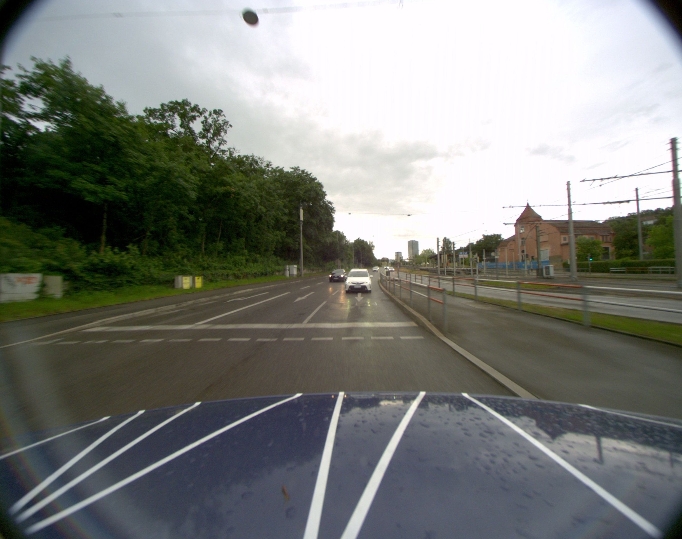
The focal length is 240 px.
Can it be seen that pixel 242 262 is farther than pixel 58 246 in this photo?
Yes

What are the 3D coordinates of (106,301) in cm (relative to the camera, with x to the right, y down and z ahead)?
(-1142, 143, 1159)

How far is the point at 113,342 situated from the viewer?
6219 millimetres

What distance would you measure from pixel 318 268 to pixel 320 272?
1.11m

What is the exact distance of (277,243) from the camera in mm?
41377

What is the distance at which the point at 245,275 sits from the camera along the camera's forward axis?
2572 centimetres

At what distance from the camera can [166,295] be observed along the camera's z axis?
13.6 metres

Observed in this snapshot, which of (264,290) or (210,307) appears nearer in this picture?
(210,307)

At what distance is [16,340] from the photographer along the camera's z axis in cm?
638

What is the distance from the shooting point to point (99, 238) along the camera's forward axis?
63.2 feet

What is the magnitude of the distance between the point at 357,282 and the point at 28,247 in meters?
18.1

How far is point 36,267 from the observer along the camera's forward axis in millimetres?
10569

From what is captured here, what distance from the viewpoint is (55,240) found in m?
13.7

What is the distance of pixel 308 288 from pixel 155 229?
13.0 meters

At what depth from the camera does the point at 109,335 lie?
6941 mm

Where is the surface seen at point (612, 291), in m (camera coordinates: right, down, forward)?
(16.47, 1.18, 14.58)

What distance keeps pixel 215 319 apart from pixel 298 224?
36.4m

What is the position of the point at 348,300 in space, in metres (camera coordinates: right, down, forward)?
(0.32, 1.53, 12.85)

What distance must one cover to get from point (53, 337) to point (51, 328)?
1380 mm

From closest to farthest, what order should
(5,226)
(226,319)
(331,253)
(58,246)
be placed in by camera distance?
(226,319), (5,226), (58,246), (331,253)

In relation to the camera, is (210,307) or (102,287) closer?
(210,307)

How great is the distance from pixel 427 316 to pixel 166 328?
8.26m

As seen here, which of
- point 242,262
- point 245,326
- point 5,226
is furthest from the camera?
point 242,262
